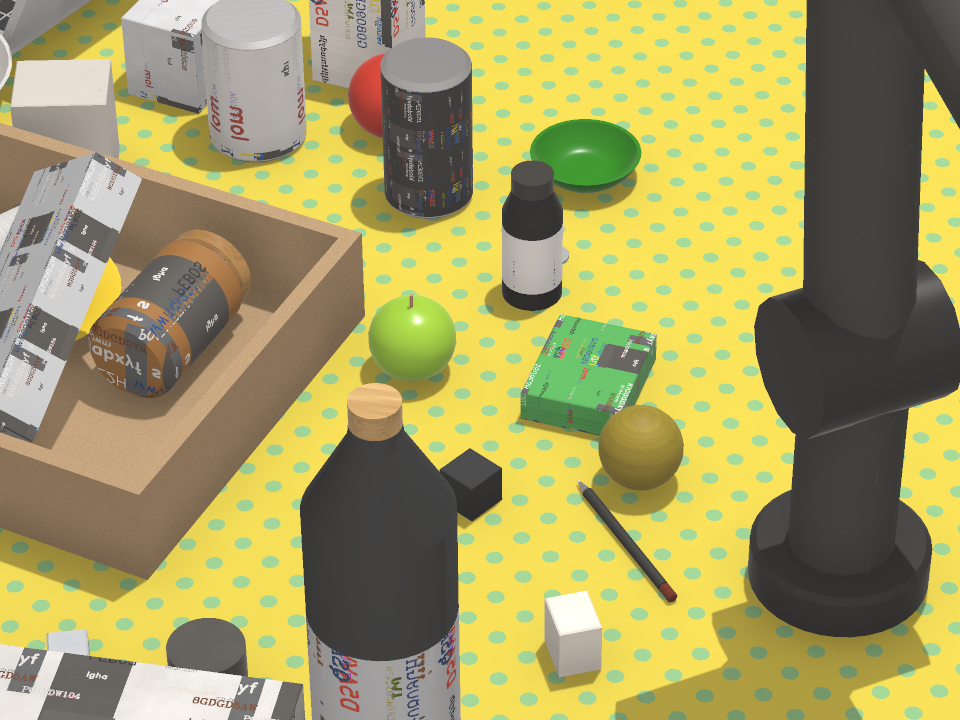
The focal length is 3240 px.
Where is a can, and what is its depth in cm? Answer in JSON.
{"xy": [254, 78], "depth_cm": 239.0}
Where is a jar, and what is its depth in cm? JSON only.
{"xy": [169, 313], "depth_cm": 220.4}
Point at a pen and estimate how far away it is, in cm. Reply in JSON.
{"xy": [628, 543], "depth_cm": 211.3}
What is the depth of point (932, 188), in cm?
241.4
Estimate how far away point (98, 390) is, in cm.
224.0
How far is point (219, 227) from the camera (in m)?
2.301
